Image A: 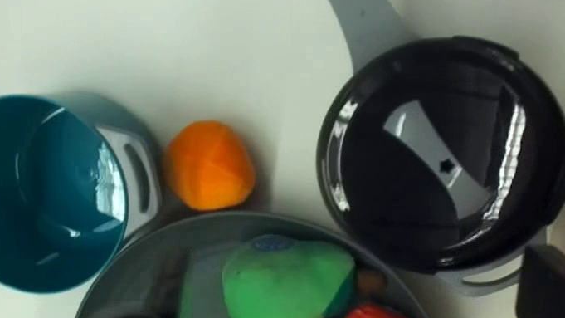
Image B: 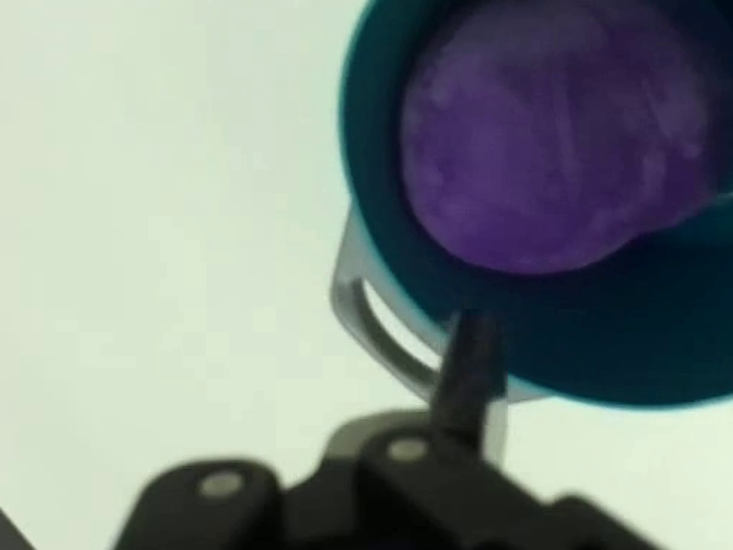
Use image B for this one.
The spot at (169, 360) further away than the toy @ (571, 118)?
Yes
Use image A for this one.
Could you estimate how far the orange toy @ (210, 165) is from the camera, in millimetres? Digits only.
353
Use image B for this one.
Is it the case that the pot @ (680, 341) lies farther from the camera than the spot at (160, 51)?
No
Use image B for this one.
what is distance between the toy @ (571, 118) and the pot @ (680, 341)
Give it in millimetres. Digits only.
64
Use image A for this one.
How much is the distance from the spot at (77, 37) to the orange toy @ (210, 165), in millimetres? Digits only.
130
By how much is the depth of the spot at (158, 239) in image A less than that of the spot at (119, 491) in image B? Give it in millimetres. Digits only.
80
